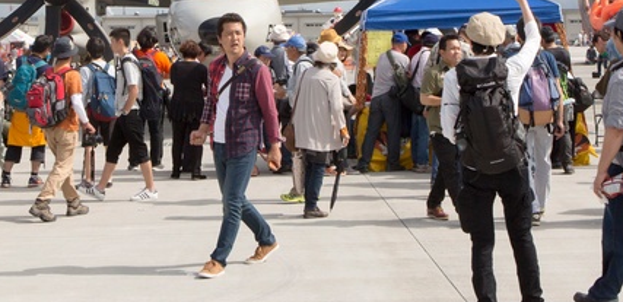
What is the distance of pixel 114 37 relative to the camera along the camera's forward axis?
12.4m

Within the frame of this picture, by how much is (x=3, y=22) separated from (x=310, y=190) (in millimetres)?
17925

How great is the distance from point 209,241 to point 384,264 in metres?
1.65

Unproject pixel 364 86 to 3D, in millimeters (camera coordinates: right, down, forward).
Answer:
(658, -810, 13909)

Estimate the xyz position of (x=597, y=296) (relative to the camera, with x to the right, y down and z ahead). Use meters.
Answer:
(1.57, 0.80, 6.22)

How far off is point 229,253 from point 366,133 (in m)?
5.56

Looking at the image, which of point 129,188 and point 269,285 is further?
point 129,188

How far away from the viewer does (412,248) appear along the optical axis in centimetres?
820

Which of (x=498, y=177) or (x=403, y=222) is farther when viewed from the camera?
(x=403, y=222)

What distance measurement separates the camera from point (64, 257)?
7.98 m

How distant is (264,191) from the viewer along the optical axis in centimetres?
1180

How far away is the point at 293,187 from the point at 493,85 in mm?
5183

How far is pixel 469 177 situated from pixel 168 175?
8202mm

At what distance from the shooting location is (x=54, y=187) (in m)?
9.42

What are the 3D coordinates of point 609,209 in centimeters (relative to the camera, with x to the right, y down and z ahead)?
(162, 31, 615)

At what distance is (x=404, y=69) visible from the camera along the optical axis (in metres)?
12.3

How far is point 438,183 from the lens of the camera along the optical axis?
932 cm

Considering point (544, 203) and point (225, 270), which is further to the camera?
point (544, 203)

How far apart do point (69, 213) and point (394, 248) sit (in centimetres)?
338

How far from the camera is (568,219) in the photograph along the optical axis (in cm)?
942

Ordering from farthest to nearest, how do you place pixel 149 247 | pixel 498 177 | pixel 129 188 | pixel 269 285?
pixel 129 188 → pixel 149 247 → pixel 269 285 → pixel 498 177

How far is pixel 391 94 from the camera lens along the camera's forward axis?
1256 centimetres

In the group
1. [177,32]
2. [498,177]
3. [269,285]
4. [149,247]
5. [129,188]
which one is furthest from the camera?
[177,32]
